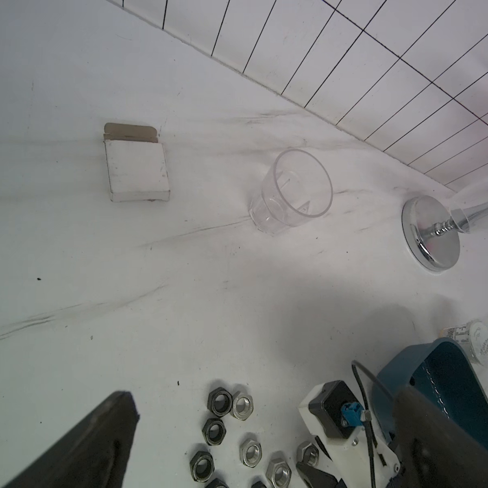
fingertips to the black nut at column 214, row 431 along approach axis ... 111 millimeters
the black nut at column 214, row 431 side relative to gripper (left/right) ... Left
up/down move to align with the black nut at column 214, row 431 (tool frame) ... Down: 204 millimeters
